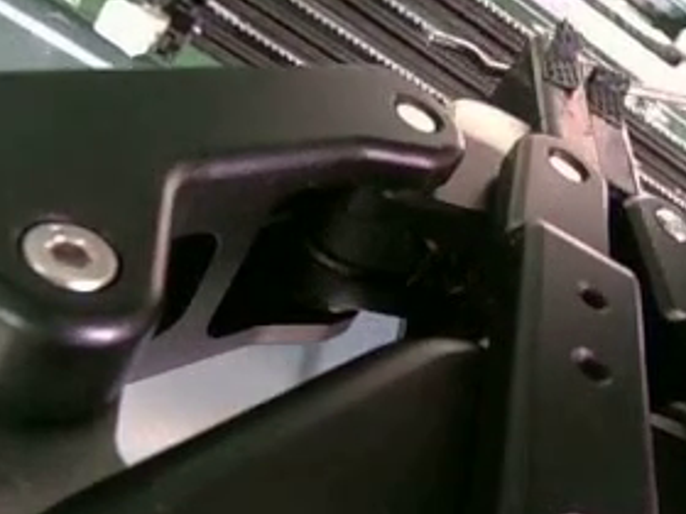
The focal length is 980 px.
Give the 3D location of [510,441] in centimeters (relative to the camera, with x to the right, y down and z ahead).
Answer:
(1.3, 1.5, 7.7)

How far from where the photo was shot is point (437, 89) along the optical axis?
7.35 inches

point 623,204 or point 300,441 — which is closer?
point 300,441

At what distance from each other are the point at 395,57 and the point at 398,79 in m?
0.061

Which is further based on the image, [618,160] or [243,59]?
[243,59]

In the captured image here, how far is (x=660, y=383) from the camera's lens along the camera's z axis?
0.108 metres

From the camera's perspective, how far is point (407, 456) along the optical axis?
80 mm

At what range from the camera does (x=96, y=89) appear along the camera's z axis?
9.7 cm

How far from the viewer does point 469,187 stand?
0.399ft

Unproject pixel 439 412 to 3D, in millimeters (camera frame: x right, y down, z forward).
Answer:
(9, 14, 87)

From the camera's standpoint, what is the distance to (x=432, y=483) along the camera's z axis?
79 mm

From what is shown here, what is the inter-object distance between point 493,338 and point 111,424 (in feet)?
0.121

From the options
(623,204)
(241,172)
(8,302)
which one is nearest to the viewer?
(8,302)

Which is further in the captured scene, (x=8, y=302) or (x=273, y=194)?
(x=273, y=194)

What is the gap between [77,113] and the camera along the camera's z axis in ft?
0.305

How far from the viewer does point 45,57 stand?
0.183m

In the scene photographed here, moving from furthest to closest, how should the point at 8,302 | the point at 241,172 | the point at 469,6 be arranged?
the point at 469,6 → the point at 241,172 → the point at 8,302

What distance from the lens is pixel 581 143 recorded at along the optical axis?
0.459ft

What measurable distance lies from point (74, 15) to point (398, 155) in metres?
0.100

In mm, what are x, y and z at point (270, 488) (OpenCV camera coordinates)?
(-5, 17, 72)

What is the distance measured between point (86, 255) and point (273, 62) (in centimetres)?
11.4

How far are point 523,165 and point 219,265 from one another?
0.132ft

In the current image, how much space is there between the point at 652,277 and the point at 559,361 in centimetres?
3.6
